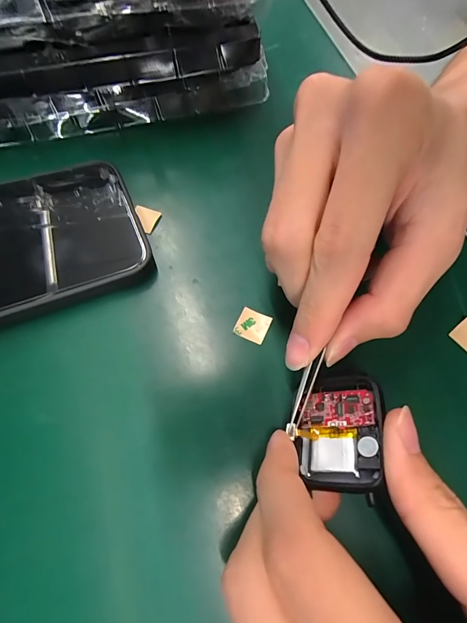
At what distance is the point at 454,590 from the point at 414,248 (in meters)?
0.109

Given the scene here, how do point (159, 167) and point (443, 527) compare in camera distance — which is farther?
point (159, 167)

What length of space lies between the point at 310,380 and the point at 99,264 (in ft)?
0.768

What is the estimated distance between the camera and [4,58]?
0.585 feet

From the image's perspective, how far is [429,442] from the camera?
135 millimetres

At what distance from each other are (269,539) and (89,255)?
269 millimetres

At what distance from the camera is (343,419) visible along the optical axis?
12.5 cm

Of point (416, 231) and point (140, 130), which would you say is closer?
point (416, 231)

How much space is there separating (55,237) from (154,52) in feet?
0.523

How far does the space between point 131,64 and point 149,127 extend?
0.124 ft

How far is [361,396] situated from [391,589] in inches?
2.59

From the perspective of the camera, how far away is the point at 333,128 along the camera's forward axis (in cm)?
11.5

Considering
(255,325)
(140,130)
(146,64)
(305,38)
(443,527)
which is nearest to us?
(443,527)

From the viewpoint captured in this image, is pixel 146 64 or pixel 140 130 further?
pixel 140 130

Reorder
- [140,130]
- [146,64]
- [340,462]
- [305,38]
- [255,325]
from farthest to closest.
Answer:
[305,38] > [140,130] > [146,64] > [255,325] > [340,462]

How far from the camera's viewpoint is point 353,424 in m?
0.122

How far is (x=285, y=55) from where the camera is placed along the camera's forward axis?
0.271 m

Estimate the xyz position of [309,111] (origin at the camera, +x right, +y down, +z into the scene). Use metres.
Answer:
(0.028, -0.071, 0.118)

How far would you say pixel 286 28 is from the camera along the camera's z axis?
10.11 inches

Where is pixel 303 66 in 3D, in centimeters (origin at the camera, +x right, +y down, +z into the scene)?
(6.2, -20.9, 28.7)

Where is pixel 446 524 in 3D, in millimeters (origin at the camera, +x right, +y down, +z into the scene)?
(63, 63, 89)

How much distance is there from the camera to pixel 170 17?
18.2 centimetres

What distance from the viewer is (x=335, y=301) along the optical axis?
0.118 metres
